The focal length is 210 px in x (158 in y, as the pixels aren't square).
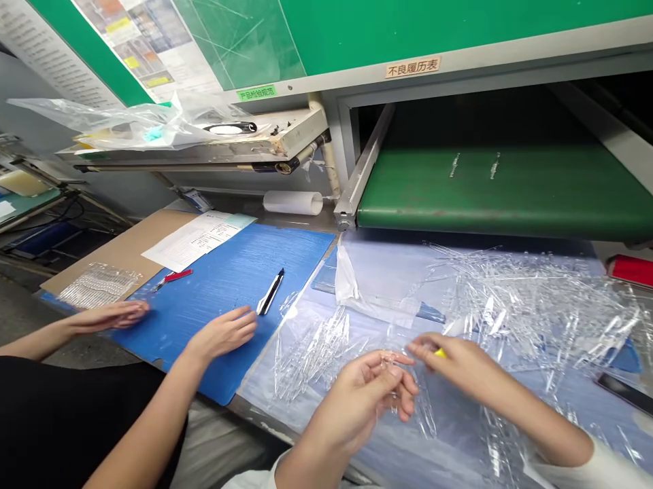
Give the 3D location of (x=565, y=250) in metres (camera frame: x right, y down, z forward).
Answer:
(0.479, 0.016, 0.440)

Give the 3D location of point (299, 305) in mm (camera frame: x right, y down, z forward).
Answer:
(-56, 167, 441)

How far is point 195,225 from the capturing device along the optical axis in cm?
73.3

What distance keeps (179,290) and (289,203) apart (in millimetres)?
422

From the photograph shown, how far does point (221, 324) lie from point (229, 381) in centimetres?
13.9

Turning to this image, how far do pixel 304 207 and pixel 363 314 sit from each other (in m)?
0.404

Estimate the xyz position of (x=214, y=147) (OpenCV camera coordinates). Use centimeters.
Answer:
(-19.6, -22.5, 37.3)

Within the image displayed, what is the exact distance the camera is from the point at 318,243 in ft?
1.852

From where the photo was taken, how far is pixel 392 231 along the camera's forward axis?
1.771ft

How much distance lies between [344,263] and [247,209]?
1.588 feet

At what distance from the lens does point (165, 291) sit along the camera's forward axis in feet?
1.757

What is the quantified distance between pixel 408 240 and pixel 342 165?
30.1cm

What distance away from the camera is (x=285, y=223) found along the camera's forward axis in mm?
659

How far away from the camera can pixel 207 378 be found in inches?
14.65

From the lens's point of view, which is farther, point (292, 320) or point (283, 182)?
point (283, 182)

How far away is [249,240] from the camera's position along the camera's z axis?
2.061 ft

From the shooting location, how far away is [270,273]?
0.520 m

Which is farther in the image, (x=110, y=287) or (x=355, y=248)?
(x=110, y=287)

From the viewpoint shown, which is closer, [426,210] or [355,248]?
[426,210]

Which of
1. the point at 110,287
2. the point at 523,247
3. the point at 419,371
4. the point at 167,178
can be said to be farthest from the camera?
the point at 167,178

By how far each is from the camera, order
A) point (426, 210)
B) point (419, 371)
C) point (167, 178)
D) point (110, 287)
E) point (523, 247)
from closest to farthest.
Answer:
point (419, 371) < point (426, 210) < point (523, 247) < point (110, 287) < point (167, 178)

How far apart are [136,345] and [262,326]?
0.288 meters

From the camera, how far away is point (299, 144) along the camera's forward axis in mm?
364
